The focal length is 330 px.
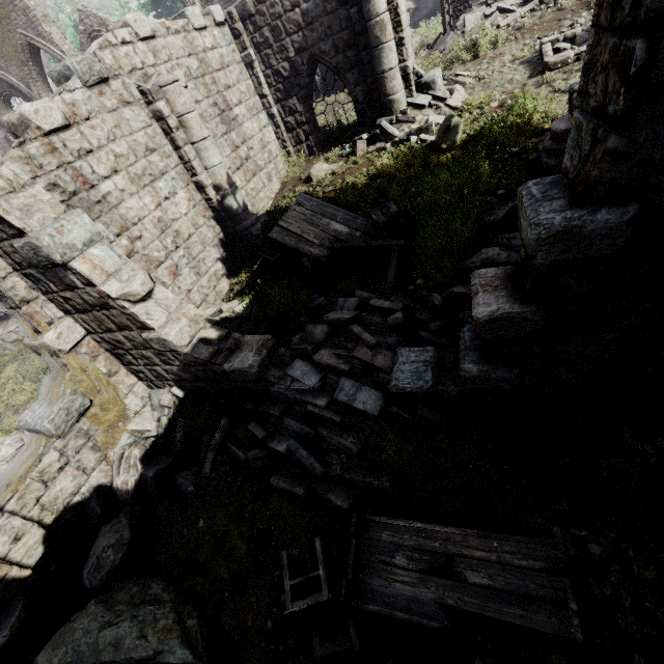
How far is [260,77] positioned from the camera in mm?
11055

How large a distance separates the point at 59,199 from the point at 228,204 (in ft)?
13.4

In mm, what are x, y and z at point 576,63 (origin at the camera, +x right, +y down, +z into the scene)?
(6411, -7037, 8711)

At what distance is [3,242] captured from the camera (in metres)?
4.86

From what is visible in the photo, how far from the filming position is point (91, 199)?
6430mm

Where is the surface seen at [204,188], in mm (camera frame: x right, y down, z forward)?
(-3362, -3801, 8781)

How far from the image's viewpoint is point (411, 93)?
10273 mm

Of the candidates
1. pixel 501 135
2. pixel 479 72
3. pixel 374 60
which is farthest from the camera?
pixel 479 72

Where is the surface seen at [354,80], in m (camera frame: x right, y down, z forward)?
(0.71, -8.03, 10.60)

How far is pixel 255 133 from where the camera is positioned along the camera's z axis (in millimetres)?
11234

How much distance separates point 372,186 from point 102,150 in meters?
6.52

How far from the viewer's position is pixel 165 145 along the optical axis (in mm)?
8008

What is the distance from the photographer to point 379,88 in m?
10.3

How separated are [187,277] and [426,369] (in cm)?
645

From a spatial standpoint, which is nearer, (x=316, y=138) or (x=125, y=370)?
(x=125, y=370)

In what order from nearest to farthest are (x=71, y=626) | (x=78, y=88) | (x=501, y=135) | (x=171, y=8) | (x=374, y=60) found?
(x=71, y=626)
(x=78, y=88)
(x=501, y=135)
(x=374, y=60)
(x=171, y=8)

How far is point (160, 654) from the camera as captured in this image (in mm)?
4238

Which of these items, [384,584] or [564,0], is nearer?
[384,584]

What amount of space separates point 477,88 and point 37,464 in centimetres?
1431

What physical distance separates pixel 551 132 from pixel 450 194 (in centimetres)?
205

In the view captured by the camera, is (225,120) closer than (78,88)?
No

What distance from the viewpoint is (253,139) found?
11.1m

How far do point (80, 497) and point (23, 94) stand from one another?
2650 cm
